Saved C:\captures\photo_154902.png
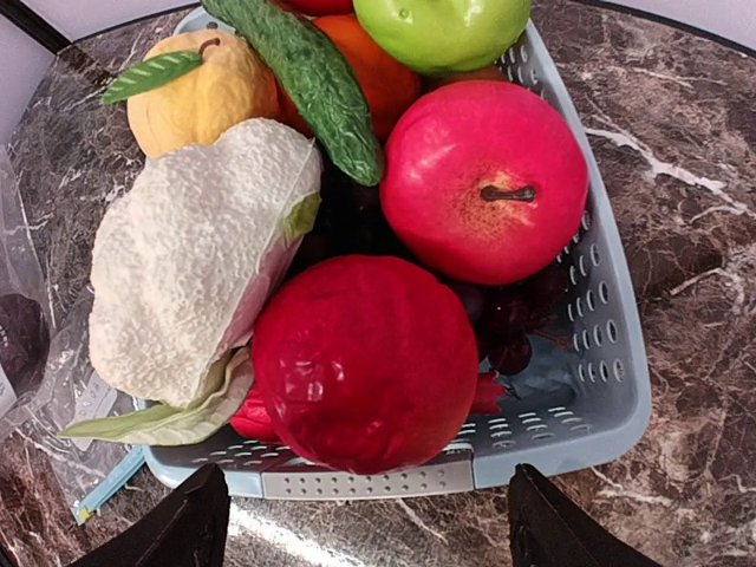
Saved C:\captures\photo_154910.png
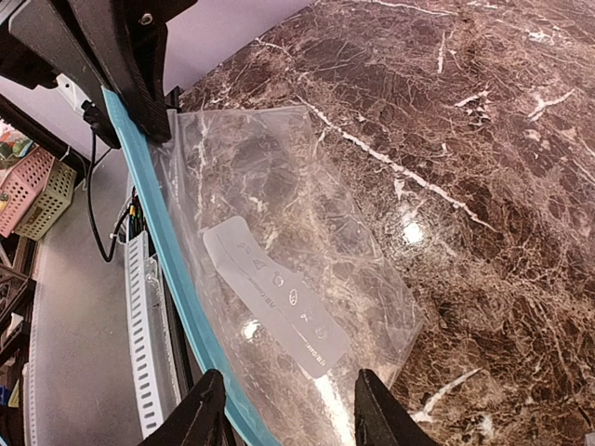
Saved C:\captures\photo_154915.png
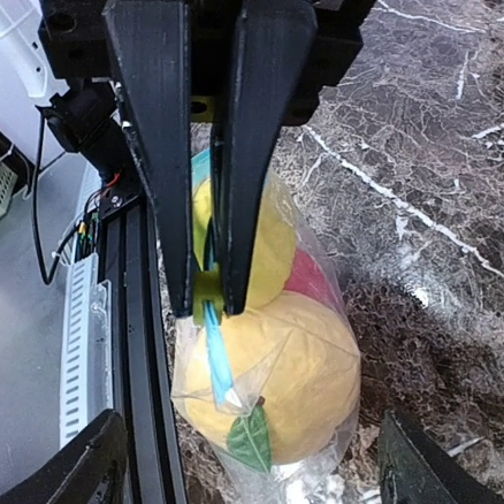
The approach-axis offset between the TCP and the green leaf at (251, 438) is two centimetres.
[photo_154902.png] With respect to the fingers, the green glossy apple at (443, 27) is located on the right.
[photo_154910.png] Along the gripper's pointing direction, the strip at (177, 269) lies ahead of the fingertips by two centimetres.
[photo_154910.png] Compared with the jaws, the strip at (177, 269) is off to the left.
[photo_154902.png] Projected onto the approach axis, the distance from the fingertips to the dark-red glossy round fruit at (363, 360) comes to two centimetres.
